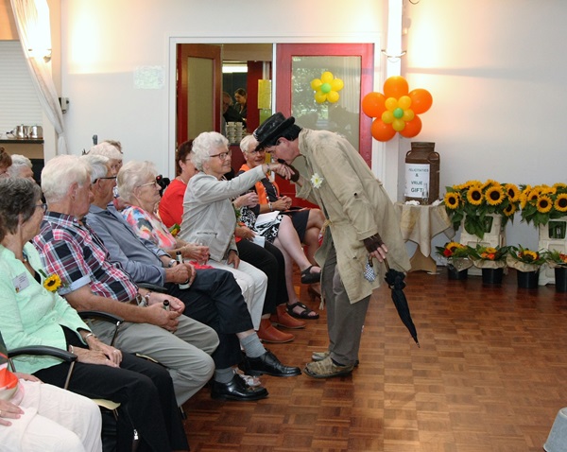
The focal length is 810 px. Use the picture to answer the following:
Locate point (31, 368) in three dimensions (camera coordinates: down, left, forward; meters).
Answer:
(0.51, 0.90, 2.90)

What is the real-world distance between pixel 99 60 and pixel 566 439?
7108mm

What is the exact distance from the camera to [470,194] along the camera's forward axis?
7.65 meters

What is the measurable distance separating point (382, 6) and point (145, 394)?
655 cm

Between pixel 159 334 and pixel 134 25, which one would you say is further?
pixel 134 25

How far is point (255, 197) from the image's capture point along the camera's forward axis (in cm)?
557

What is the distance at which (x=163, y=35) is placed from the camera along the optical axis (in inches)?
353

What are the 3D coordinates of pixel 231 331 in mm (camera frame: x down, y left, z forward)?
(541, 265, 4176)

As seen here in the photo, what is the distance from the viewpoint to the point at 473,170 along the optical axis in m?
8.62

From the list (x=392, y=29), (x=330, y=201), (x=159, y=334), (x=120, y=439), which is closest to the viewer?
(x=120, y=439)

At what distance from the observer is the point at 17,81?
408 inches

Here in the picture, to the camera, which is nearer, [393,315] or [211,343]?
[211,343]

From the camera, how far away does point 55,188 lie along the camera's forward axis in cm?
333

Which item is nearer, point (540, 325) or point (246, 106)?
point (540, 325)

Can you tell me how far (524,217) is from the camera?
7.49m

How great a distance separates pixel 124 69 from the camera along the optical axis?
29.8 ft

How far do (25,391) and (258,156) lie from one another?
3.82 meters

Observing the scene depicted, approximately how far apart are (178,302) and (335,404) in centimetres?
102

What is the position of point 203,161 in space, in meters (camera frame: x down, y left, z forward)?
(-0.39, 0.48, 4.85)

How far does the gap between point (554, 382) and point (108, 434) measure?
268 centimetres

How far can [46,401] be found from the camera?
2643 mm

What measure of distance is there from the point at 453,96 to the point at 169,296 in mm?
5597

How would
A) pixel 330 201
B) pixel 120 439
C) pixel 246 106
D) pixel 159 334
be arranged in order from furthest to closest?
pixel 246 106 → pixel 330 201 → pixel 159 334 → pixel 120 439
